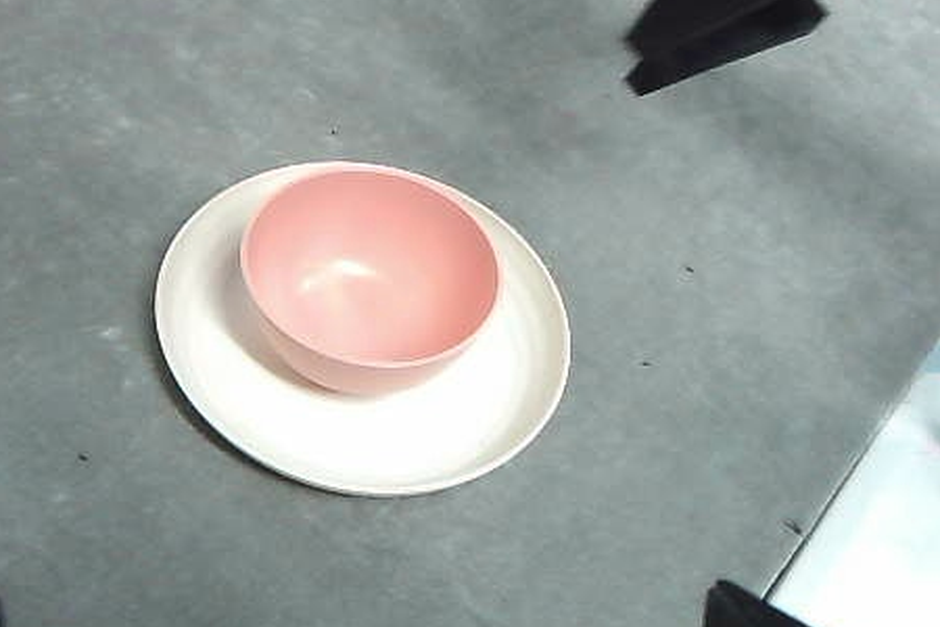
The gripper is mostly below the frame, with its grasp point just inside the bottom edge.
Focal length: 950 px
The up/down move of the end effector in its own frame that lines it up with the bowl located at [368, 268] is 4.3 cm down.
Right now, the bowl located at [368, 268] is 37.5 cm from the gripper tips.
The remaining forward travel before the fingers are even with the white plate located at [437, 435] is 30.0 cm.
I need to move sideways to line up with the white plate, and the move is 3.6 cm right.
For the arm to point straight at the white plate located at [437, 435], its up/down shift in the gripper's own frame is 10.5 cm down.
